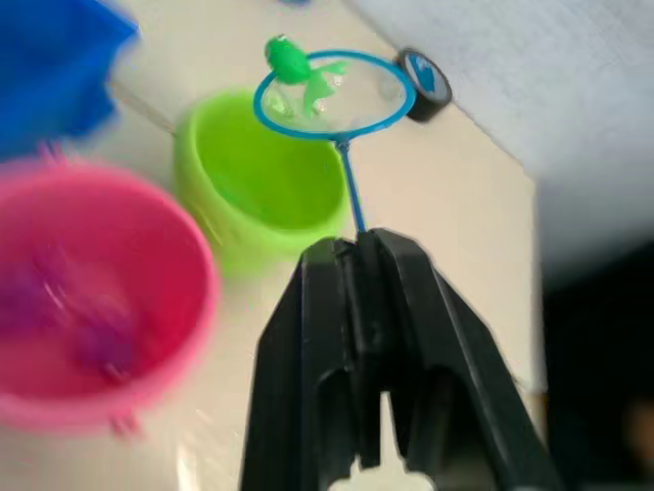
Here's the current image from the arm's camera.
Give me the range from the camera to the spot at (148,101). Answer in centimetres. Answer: ~31.6 centimetres
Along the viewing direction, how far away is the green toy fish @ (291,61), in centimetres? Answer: ~21.2 centimetres
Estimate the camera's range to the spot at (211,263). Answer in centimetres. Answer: ~19.5 centimetres
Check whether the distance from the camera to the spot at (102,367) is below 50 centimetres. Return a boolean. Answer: true
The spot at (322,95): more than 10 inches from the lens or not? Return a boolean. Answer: false
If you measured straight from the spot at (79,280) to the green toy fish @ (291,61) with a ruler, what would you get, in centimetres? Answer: ~16.4 centimetres
